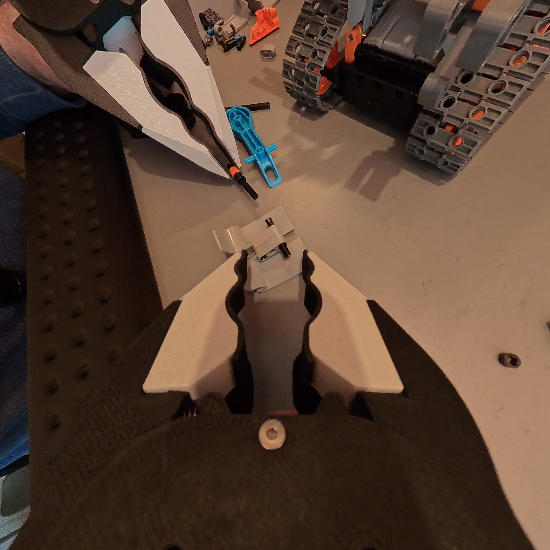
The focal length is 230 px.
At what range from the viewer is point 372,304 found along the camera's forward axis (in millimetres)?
91

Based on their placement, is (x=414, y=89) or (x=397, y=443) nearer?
(x=397, y=443)

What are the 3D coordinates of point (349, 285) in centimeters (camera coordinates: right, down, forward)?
(3.3, 0.4, 10.2)

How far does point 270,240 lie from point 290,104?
148mm

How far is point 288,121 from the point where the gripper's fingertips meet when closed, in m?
0.137

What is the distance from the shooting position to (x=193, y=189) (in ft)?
0.677

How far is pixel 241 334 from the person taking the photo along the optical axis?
7.8 cm

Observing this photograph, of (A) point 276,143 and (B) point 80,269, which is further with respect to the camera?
(A) point 276,143

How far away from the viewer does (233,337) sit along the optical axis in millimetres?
76

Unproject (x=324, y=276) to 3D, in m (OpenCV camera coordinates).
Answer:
(0.023, 0.000, 0.107)

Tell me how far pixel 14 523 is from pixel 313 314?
2103 millimetres

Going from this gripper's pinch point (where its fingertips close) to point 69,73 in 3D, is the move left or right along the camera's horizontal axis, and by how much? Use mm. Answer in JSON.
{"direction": "left", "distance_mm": 123}

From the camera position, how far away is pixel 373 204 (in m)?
0.167

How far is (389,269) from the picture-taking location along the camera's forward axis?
15.1 centimetres

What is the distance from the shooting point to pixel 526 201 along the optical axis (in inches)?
5.77

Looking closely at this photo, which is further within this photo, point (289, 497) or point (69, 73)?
point (69, 73)

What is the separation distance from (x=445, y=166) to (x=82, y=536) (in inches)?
8.32

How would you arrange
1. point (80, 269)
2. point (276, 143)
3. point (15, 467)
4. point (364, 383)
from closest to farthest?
1. point (364, 383)
2. point (80, 269)
3. point (276, 143)
4. point (15, 467)

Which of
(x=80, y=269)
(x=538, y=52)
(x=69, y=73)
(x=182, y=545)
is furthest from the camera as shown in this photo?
(x=80, y=269)

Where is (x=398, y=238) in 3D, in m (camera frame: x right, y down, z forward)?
(0.083, -0.024, 0.156)

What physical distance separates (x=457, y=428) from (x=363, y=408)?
2.1 centimetres

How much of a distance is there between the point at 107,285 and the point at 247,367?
117 mm

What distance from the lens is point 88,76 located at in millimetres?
140

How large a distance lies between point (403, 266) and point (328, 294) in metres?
0.082

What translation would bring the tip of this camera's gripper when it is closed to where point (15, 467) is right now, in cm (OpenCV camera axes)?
(-66.3, 50.5, 43.7)

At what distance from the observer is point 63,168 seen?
8.59 inches

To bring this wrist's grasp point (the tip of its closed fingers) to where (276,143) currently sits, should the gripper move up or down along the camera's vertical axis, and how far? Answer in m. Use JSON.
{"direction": "up", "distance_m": 0.101}
